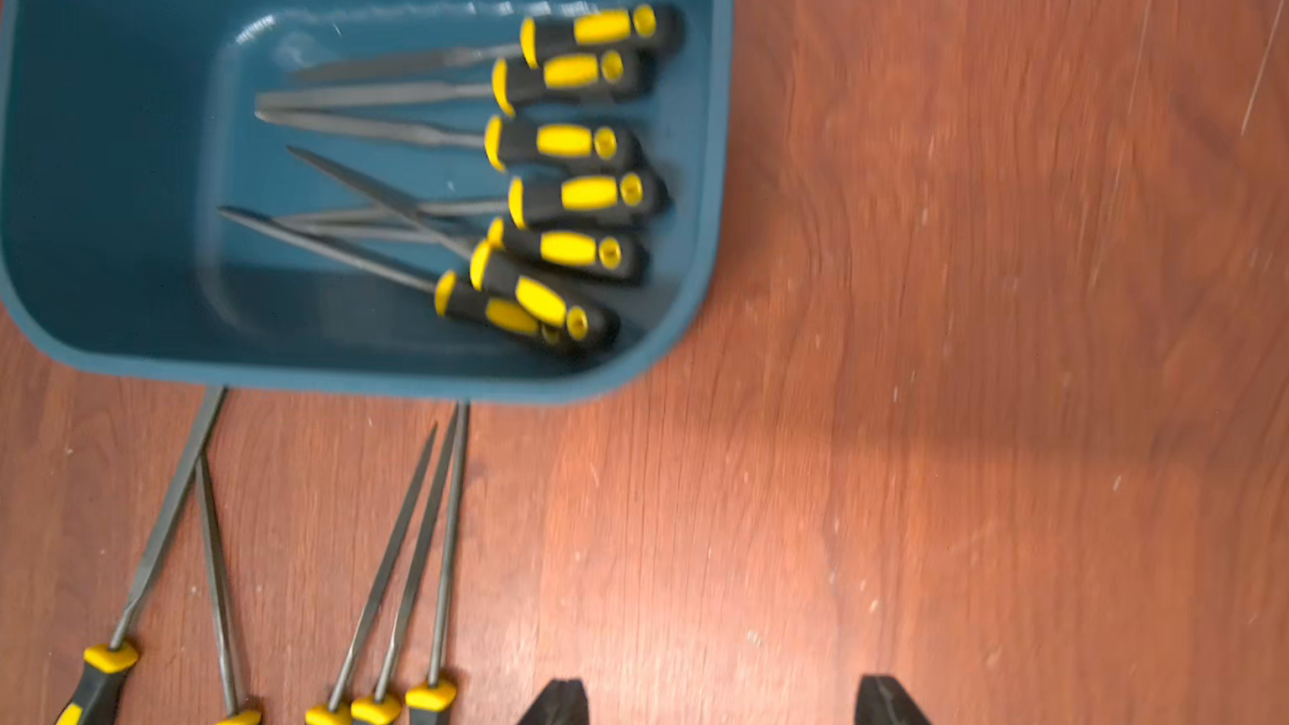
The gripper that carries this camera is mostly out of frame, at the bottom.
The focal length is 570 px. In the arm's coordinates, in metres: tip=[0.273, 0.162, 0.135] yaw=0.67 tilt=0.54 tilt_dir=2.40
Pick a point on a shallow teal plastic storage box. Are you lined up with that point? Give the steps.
Shallow teal plastic storage box: at (173, 2)
Where the gripper would land: (762, 559)
Gap right in the image ≈ -0.233 m
Gap up in the image ≈ 0.201 m
Image right, in the arm's axes = (cos(yaw), sin(yaw)) = (cos(0.67), sin(0.67)) = (0.784, 0.621)
Image up, in the arm's axes = (-sin(yaw), cos(yaw)) = (-0.621, 0.784)
Move = gap right × image right + gap up × image up = -0.233 × (0.784, 0.621) + 0.201 × (-0.621, 0.784) = (-0.307, 0.013) m
Target = tip + move = (0.273, 0.162) + (-0.307, 0.013) = (-0.034, 0.175) m
Distance to move = √((-0.307)² + 0.013²) = 0.307 m
Lined up (within 0.02 m)? 0.307 ≥ 0.02, so no
